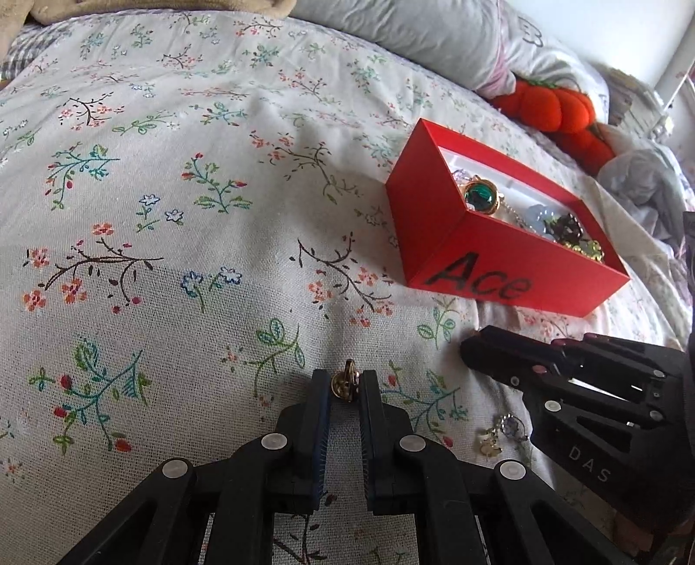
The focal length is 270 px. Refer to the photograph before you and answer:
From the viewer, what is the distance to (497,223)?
0.437ft

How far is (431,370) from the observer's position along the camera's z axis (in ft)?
0.458

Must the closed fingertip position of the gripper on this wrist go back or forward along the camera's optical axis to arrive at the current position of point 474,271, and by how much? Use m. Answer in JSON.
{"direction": "forward", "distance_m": 0.032}

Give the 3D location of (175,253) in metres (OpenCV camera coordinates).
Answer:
(-0.071, -0.016, 0.116)

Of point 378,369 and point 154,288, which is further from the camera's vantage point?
point 378,369

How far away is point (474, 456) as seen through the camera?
0.394 ft

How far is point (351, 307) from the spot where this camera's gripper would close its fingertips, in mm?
30

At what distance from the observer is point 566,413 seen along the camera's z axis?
92 mm

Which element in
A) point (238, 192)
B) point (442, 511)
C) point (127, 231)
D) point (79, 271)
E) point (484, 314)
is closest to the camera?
point (442, 511)

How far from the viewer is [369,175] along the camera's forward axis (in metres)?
0.215

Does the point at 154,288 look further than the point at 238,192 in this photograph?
No

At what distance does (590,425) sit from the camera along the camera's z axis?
8.4cm

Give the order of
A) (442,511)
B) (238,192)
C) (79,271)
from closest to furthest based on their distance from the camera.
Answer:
(442,511) → (79,271) → (238,192)

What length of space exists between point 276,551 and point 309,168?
0.637 ft

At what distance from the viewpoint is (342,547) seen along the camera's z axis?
0.080 meters

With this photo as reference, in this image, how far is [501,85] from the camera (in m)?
0.628

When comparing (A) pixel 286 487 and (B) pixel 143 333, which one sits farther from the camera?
(B) pixel 143 333

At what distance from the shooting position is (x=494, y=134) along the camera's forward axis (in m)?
0.415

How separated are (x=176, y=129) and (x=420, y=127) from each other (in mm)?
155

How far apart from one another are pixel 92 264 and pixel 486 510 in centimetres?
15.2

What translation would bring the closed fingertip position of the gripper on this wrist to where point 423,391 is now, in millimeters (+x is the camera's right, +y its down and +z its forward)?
(33, 8, 0)

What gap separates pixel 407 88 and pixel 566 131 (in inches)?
24.44

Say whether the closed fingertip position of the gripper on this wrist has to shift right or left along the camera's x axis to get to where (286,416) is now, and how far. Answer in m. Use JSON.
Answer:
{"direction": "left", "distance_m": 0.019}

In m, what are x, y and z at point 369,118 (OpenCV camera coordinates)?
(0.024, -0.200, 0.330)

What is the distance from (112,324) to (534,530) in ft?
0.434

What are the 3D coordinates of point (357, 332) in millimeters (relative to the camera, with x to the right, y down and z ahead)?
(4, 17, 135)

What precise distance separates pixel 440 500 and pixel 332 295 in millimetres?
99
